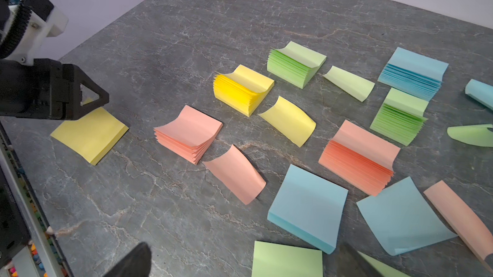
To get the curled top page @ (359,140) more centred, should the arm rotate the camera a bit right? yes
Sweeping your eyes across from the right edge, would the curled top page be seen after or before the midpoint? before
